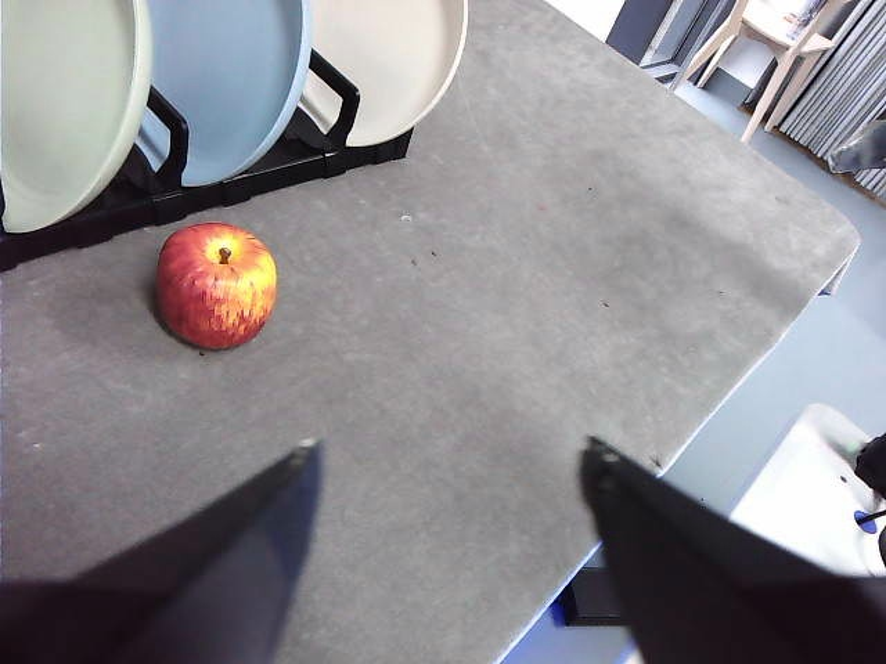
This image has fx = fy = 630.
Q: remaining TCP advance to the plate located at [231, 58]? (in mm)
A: That'd be 394 millimetres.
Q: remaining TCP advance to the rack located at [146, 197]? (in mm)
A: That'd be 347 millimetres.
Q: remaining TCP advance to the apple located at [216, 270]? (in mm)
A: That'd be 251 millimetres.
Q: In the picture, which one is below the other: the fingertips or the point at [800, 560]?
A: The point at [800, 560] appears below the fingertips in the picture.
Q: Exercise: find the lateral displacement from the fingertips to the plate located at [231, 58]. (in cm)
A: For the plate located at [231, 58]: 16.3 centimetres left.
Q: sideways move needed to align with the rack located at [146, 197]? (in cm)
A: 22.1 centimetres left, roughly.
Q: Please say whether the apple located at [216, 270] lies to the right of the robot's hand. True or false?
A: False
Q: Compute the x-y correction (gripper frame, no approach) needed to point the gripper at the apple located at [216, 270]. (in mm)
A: You'd move 141 millimetres left and 25 millimetres down.
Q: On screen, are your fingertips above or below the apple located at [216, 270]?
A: In the photo, the fingertips are below the apple located at [216, 270].
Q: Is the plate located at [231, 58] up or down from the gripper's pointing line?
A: Move up.
